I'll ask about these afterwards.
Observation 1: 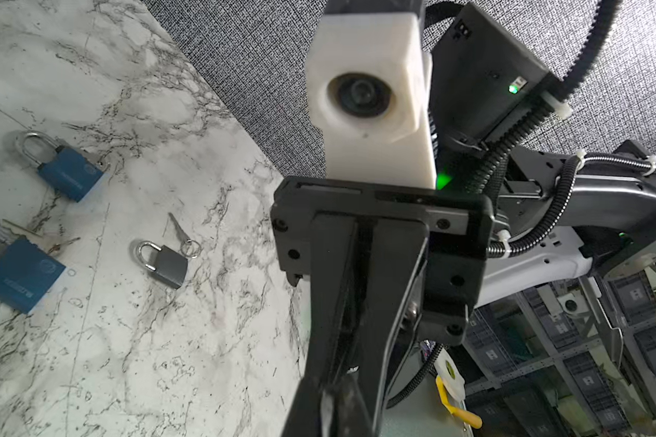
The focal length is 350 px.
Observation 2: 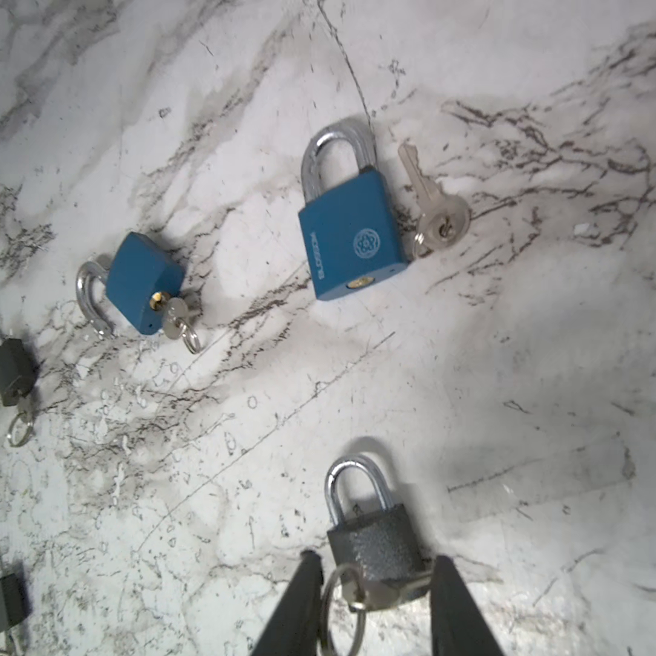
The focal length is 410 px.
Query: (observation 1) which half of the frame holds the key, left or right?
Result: left
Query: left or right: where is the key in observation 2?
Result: right
